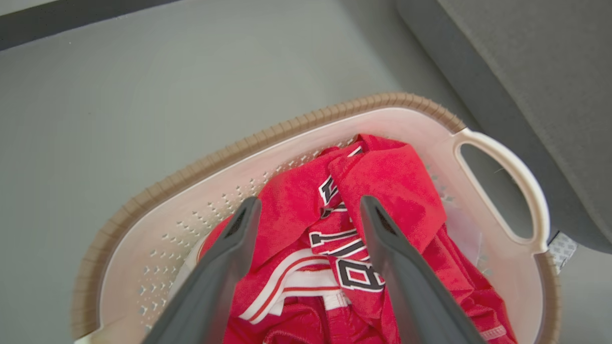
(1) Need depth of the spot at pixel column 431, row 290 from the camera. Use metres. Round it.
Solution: From the lens, the spot at pixel column 431, row 290 is about 0.06 m away.
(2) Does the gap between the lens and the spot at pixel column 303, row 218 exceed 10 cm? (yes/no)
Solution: Yes
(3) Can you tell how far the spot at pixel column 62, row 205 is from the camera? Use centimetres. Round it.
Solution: From the viewpoint of this photo, the spot at pixel column 62, row 205 is 25 cm away.
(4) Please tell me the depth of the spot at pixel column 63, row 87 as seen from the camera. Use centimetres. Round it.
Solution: Looking through the camera, the spot at pixel column 63, row 87 is about 29 cm away.
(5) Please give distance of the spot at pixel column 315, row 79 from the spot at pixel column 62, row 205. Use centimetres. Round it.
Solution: The estimated distance from the spot at pixel column 62, row 205 to the spot at pixel column 315, row 79 is 35 cm.
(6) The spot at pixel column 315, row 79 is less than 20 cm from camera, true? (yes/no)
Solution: No
